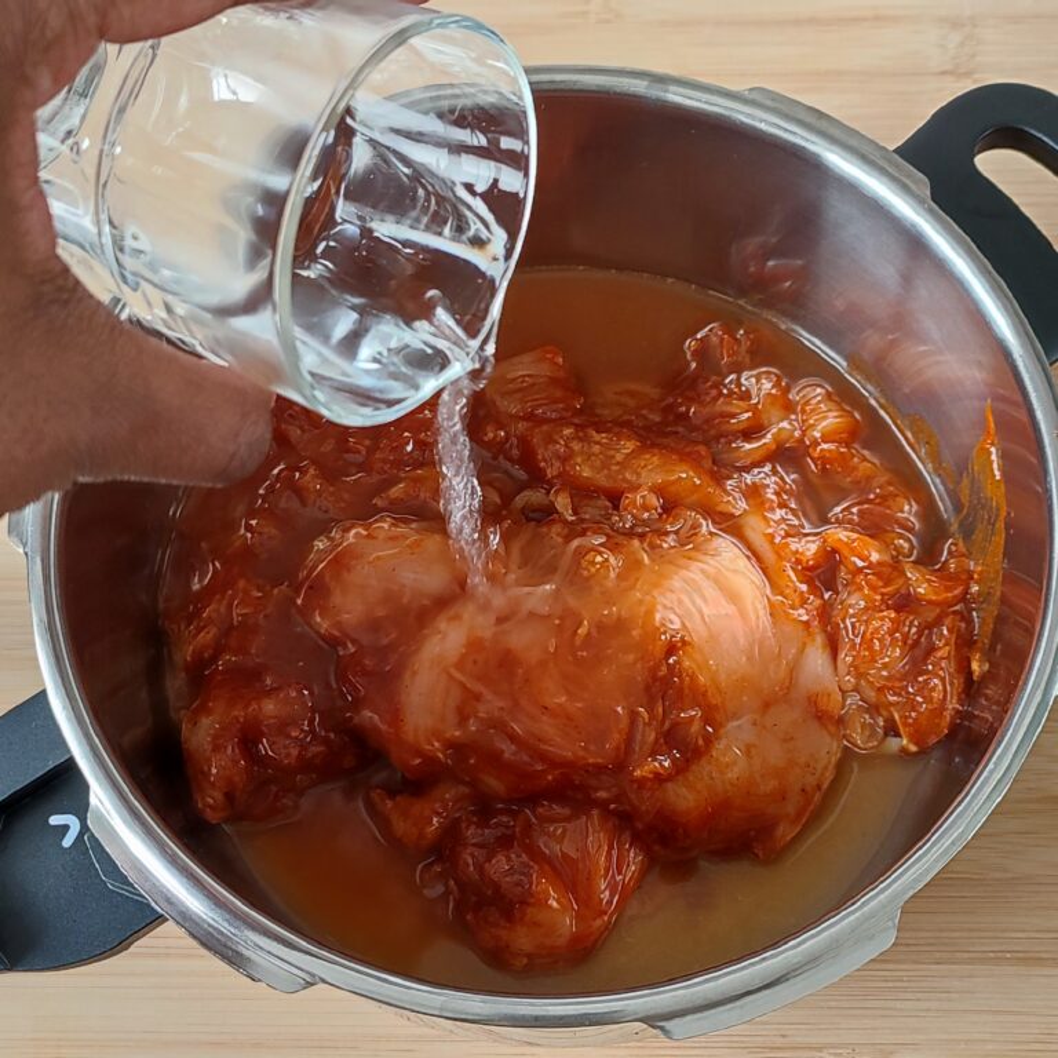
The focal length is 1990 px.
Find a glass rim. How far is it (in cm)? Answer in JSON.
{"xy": [301, 192], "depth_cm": 34.3}
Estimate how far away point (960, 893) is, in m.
0.45
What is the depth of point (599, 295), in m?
0.52
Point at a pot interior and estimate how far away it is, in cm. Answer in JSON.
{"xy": [706, 241], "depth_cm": 50.3}
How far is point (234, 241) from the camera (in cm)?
35.3
